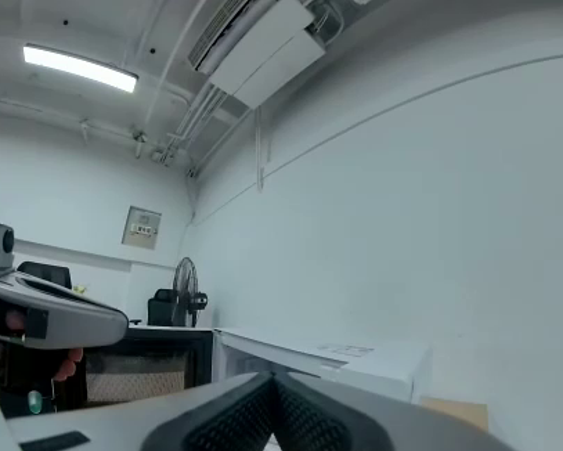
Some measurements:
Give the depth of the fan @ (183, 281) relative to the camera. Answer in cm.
162.1 cm
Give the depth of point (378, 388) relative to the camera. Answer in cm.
16.1 cm
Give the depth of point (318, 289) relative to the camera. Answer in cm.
105.1 cm
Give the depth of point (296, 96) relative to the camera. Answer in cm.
189.3 cm
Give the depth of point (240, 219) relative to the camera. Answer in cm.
187.7 cm
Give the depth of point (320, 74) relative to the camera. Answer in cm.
174.5 cm
